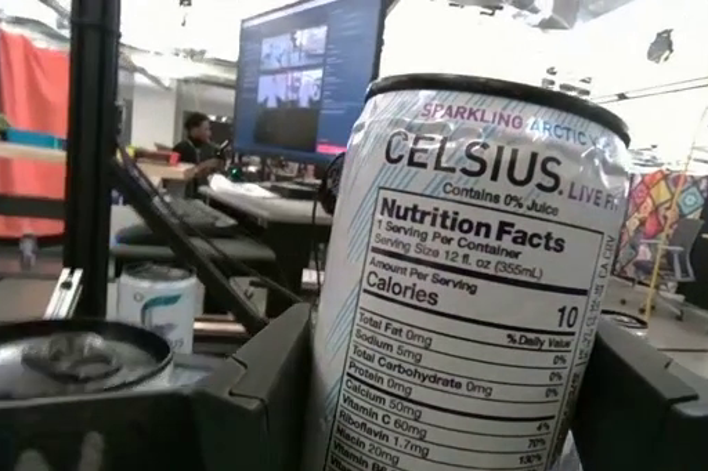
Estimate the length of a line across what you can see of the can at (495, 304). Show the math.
Actual span: about 5.1 cm
Edge pixels: (327, 275), (598, 322)
Apparent span = sqrt((598 - 327)^2 + (322 - 275)^2) = 275 px
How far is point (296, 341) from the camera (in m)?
0.084
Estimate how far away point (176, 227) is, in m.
0.512
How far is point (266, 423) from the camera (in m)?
0.069
